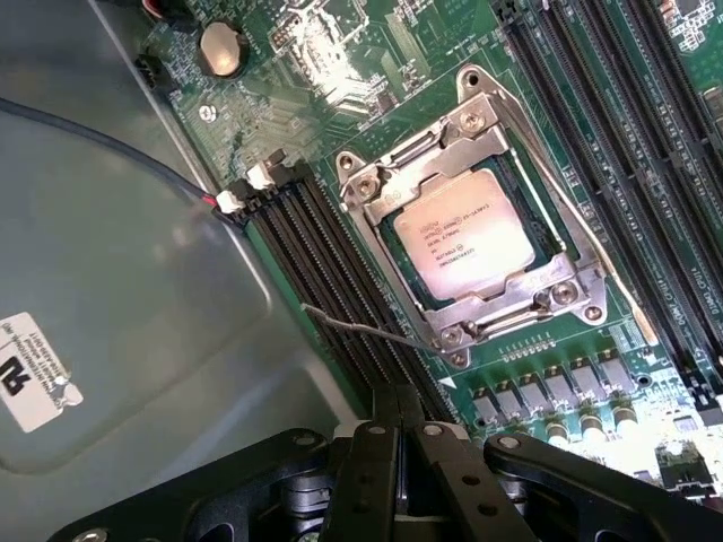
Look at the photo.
closer to camera (the cpu @ (464, 243) vs the point at (60, 302)) ... the point at (60, 302)
3D dist the cpu @ (464, 243) to the point at (60, 302) ... 14 cm
nearer item, the point at (308, 25) vs the point at (664, 243) ... the point at (664, 243)
farther target (the motherboard socket @ (522, 298), the point at (669, 87)) ... the motherboard socket @ (522, 298)
the point at (164, 446) distance from viewpoint ... 14 cm
z offset the point at (377, 324) from the point at (673, 234) ... 6 cm
direct distance the motherboard socket @ (522, 298)–the point at (377, 324) ... 7 cm
